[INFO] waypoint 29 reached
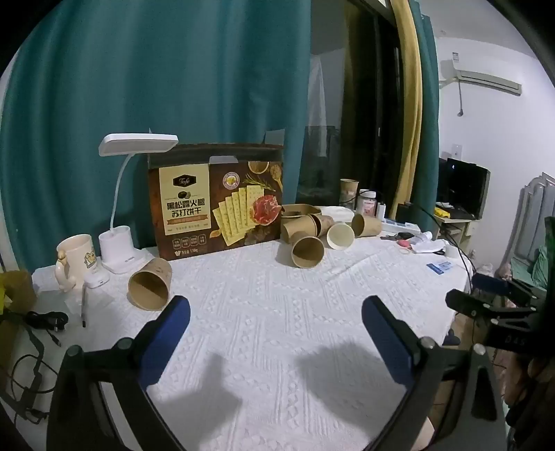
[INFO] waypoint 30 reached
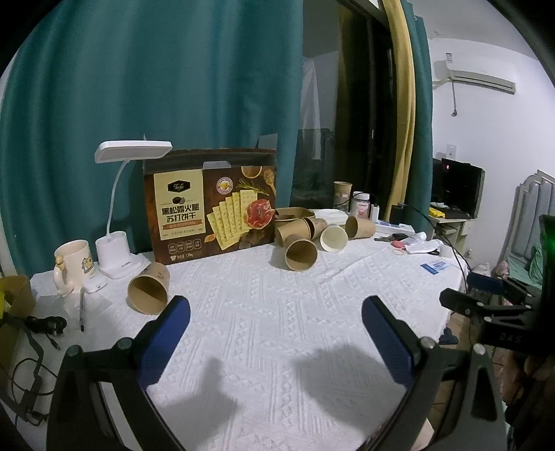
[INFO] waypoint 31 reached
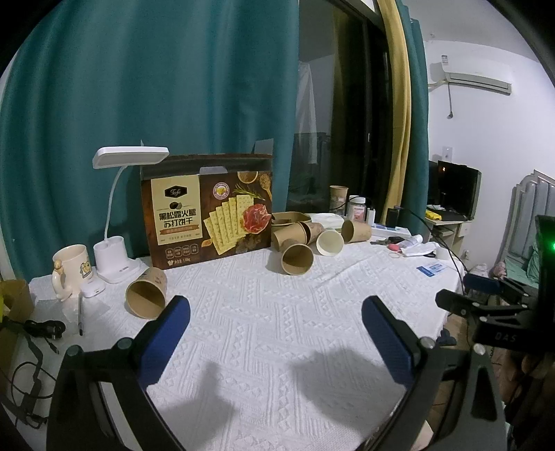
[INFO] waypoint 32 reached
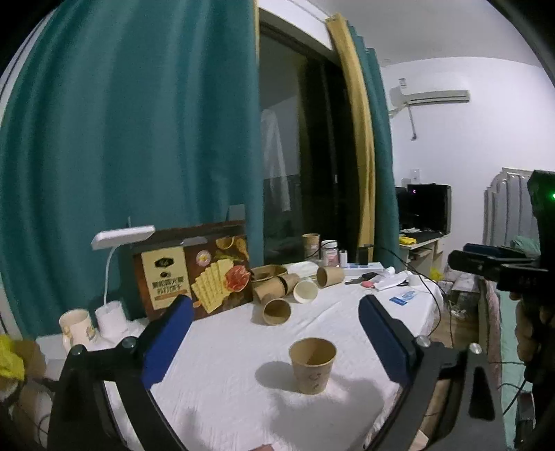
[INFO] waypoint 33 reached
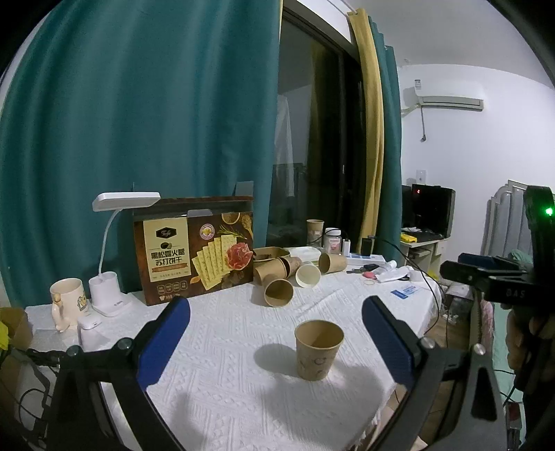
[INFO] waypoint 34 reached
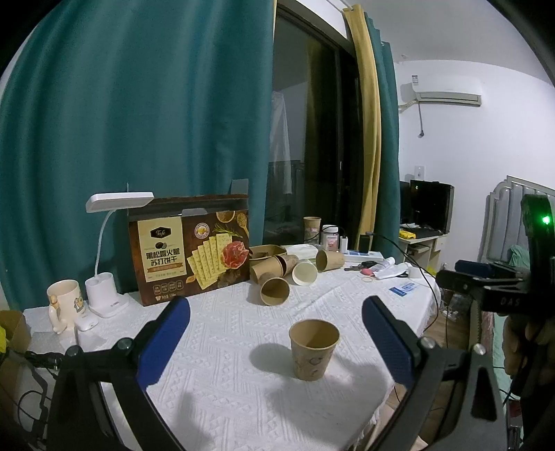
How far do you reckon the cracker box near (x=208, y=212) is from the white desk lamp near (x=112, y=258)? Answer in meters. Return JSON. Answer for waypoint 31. {"estimate_m": 0.265}
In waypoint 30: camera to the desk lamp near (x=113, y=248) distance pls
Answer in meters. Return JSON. {"estimate_m": 0.391}
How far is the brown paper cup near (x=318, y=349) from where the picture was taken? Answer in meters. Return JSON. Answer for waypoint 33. {"estimate_m": 0.255}
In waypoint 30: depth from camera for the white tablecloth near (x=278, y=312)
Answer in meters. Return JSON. {"estimate_m": 0.346}
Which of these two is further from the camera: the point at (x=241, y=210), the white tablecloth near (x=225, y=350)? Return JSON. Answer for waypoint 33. {"estimate": "point at (x=241, y=210)"}
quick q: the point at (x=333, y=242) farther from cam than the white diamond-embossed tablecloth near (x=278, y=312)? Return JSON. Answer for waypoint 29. {"estimate": true}
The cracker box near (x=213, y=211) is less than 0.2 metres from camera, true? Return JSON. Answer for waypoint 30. {"estimate": false}
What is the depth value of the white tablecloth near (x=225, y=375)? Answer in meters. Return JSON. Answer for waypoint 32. {"estimate_m": 0.339}
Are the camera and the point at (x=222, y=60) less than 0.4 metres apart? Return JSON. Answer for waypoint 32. {"estimate": false}
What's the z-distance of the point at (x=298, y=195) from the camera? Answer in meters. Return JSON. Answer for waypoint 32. {"estimate_m": 1.569}
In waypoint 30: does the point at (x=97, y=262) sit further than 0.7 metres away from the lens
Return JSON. {"estimate": false}
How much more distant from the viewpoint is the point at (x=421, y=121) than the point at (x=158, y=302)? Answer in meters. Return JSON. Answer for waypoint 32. {"estimate_m": 1.164}
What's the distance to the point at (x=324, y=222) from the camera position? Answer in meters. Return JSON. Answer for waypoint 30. {"estimate_m": 0.633}
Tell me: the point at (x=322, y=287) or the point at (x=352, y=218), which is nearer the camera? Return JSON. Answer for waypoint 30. {"estimate": "point at (x=322, y=287)"}
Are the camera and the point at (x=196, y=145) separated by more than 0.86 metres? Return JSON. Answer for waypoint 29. {"estimate": false}
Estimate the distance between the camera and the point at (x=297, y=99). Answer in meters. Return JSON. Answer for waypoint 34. {"estimate_m": 1.417}
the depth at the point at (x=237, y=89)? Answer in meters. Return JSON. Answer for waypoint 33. {"estimate_m": 0.560}
